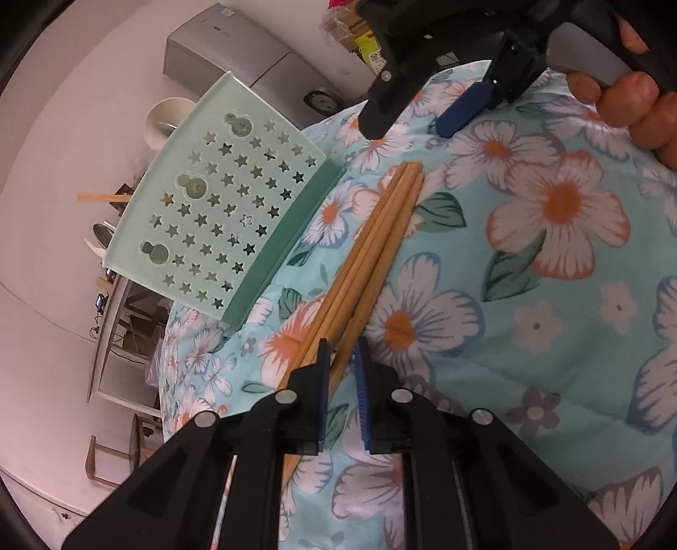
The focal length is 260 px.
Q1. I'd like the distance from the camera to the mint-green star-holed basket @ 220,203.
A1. I'd say 175 millimetres.

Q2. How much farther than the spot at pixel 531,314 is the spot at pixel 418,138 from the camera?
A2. Close to 89 millimetres.

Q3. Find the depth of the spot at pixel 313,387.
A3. It's roughly 85 millimetres from the lens.

